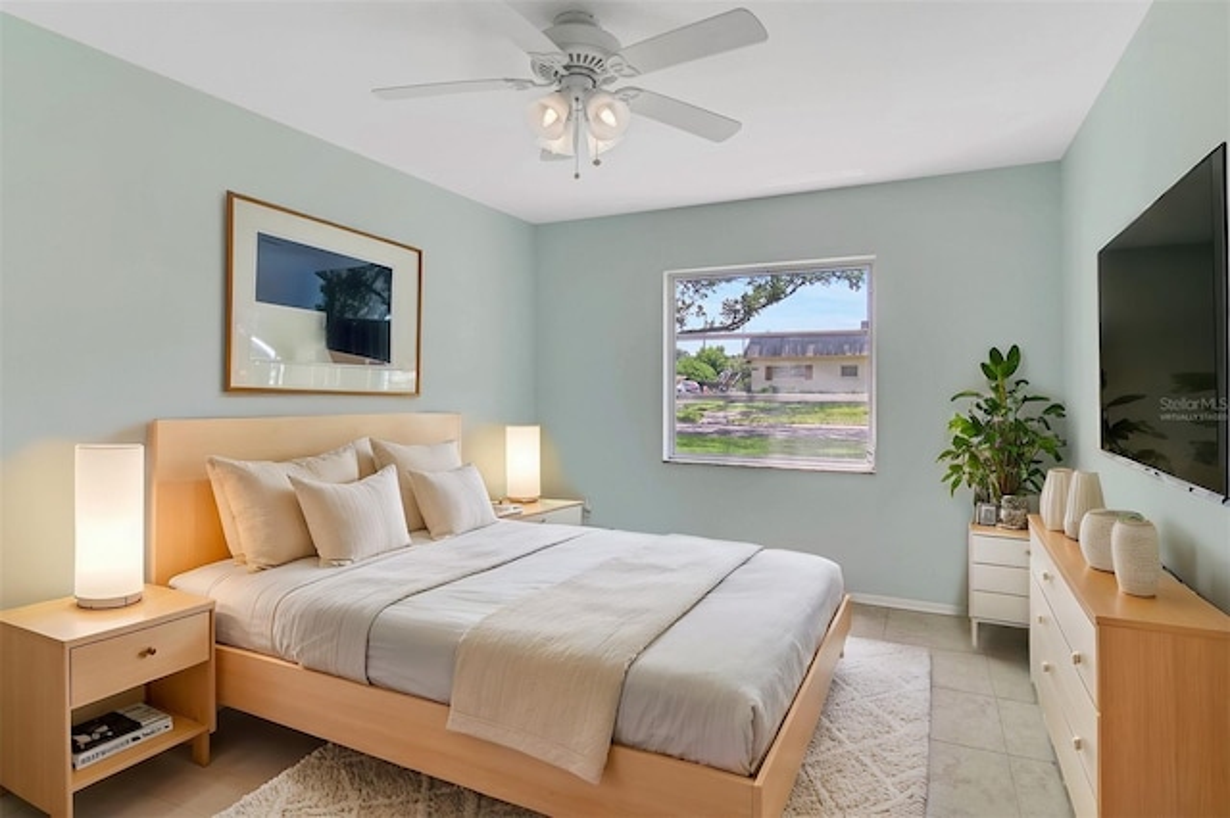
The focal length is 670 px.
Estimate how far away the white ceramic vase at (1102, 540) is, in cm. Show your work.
Edges: (1082, 519), (1143, 519)
True size ≈ 19.7 cm
Apparent size = 1143 − 1082 = 61 px
Distance from the camera = focal length × true size ÷ apparent size = 670 × 19.7 ÷ 61 = 216.4 cm
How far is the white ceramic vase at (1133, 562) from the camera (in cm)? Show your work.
Edges: (1133, 516), (1139, 597)
True size ≈ 22.5 cm
Apparent size = √((1139 − 1133)² + (597 − 516)²) = 81 px
Distance from the camera = focal length × true size ÷ apparent size = 670 × 22.5 ÷ 81 = 186.1 cm
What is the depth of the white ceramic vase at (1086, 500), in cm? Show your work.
Edges: (1085, 470), (1074, 539)
True size ≈ 27.0 cm
Apparent size = √((1085 − 1074)² + (539 − 470)²) = 70 px
Distance from the camera = focal length × true size ÷ apparent size = 670 × 27.0 ÷ 70 = 258.4 cm
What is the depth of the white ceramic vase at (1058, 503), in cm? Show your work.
Edges: (1059, 467), (1049, 530)
True size ≈ 27.6 cm
Apparent size = √((1059 − 1049)² + (530 − 467)²) = 64 px
Distance from the camera = focal length × true size ÷ apparent size = 670 × 27.6 ÷ 64 = 288.9 cm
